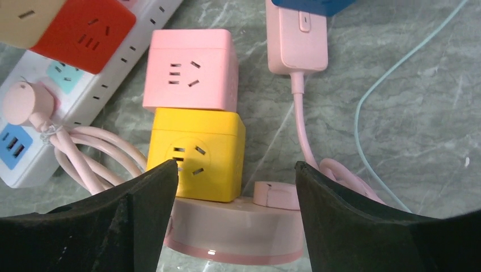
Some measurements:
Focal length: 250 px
- fingertips to the white power strip, forward component along the approach axis only in centimeters?
- 7.8 cm
- Lateral offset direction of the red cube adapter near (92, 24) relative to the TCP: left or right?
- left
- gripper has to go left to reach the white power strip?
- yes
